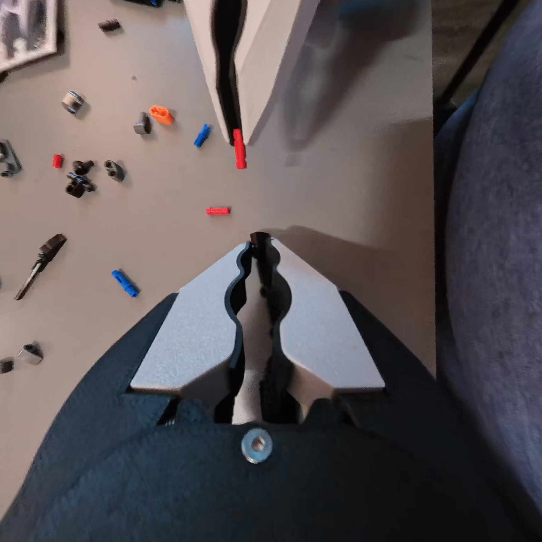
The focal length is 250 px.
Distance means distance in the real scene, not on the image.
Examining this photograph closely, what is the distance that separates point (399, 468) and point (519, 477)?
119mm

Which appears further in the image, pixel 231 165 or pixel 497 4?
pixel 497 4

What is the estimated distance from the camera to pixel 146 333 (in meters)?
0.076

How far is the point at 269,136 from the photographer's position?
0.556 feet

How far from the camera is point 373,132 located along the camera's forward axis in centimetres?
16.0

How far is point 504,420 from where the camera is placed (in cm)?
11.4

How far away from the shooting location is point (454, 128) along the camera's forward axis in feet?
0.533

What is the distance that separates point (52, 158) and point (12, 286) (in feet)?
0.347

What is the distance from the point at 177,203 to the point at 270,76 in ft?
0.359

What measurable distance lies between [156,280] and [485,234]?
18.4cm

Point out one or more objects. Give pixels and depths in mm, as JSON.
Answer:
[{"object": "short red plastic pin", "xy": [239, 149], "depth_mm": 106}]

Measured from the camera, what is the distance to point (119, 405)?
58 mm

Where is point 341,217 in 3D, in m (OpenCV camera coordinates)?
(0.042, -0.033, 0.157)

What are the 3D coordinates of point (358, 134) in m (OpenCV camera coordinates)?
(0.054, -0.086, 0.161)

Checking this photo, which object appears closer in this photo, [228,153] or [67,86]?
[228,153]

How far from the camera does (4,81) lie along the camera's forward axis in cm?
21.2

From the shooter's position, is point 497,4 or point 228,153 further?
point 497,4

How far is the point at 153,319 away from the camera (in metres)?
0.081
